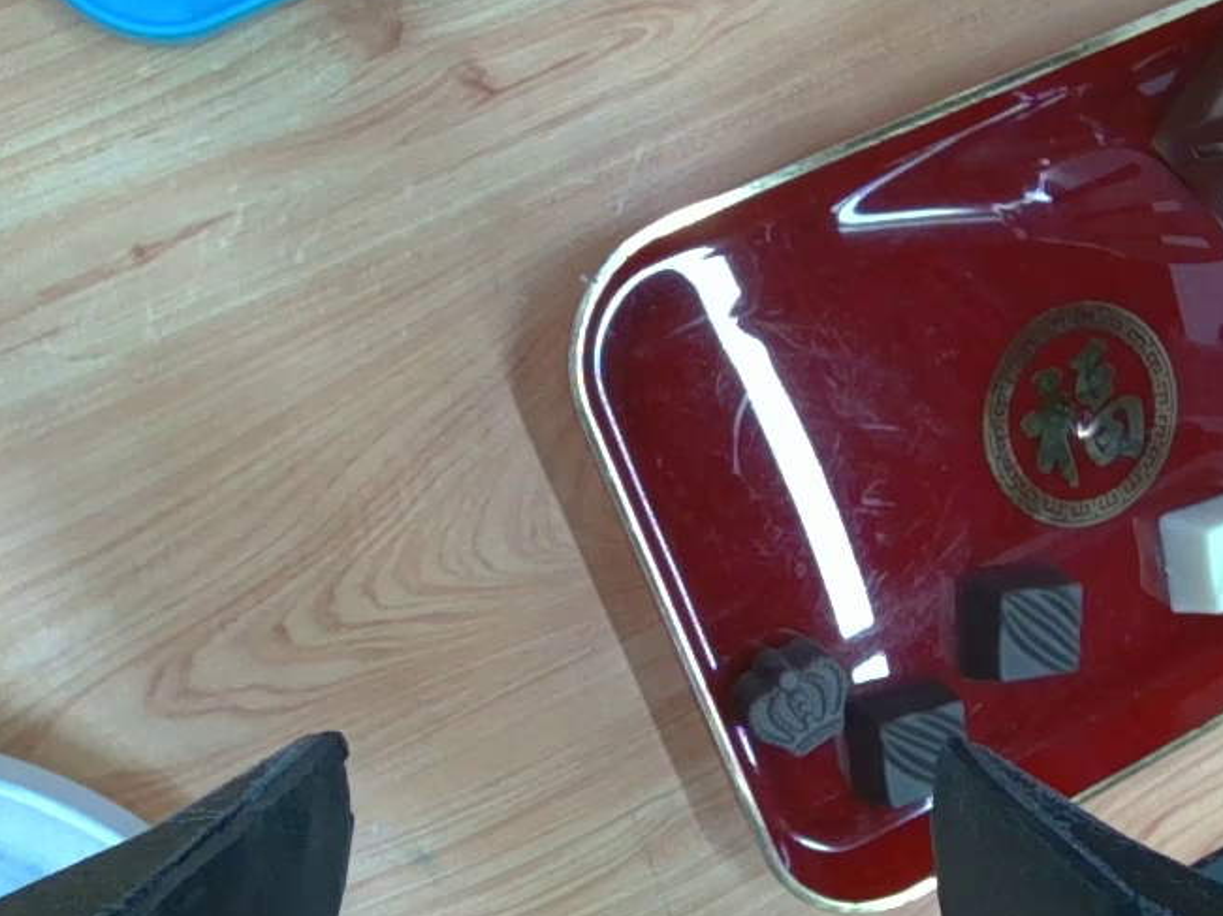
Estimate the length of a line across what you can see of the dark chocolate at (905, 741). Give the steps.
Actual size ≈ 3.0 cm
Edges: (905, 681), (905, 805)
Apparent size = 805 - 681 = 124 px
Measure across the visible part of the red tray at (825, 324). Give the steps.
Actual size ≈ 17.0 cm
Edges: (964, 97), (1222, 721)
Apparent size = √((1222 - 964)² + (721 - 97)²) = 675 px
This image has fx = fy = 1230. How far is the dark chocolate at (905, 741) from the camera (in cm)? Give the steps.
Distance from the camera = focal length × actual size / apparent size = 1230 × 3.0 / 124 = 29.8 cm
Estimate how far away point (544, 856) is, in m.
0.290
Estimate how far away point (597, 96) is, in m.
0.258
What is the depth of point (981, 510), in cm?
30.0
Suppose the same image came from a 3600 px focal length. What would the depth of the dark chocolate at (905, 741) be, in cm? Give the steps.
Distance from the camera = focal length × actual size / apparent size = 3600 × 3.0 / 124 = 87.1 cm
